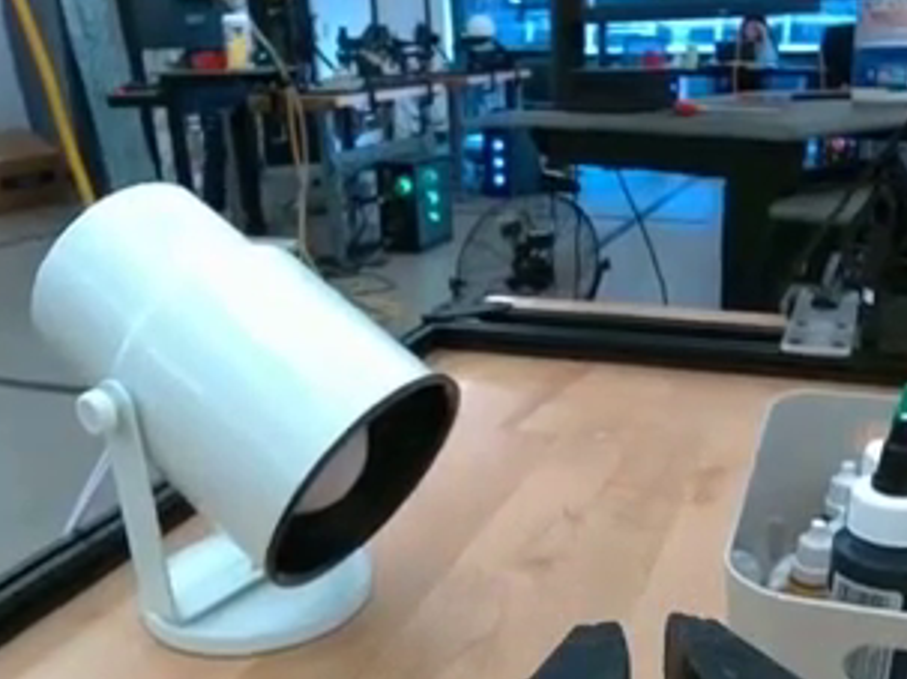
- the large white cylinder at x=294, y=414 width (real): 3.8 in
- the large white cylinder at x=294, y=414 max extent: 6.9 in
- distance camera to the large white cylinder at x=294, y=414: 14.1 in
